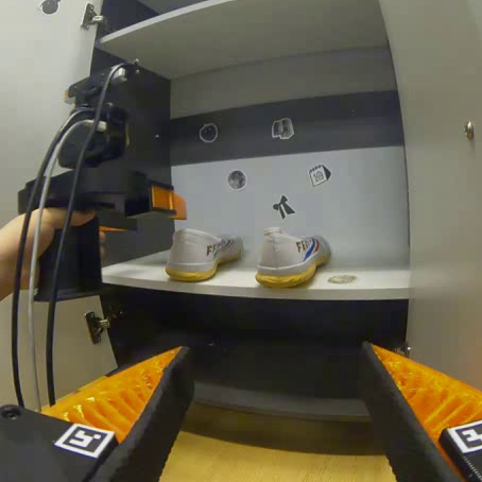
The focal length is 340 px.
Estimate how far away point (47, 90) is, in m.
0.39
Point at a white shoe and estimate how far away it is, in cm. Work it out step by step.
Location: (293, 256)
Edges: (260, 254), (318, 265)
Apparent size = √((318 - 260)² + (265 - 254)²) = 59 px
Physical size ≈ 7.2 cm
Distance = focal length · physical size / apparent size = 340 · 7.2 / 59 = 41.5 cm
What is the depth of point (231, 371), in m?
0.48
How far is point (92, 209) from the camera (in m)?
0.27
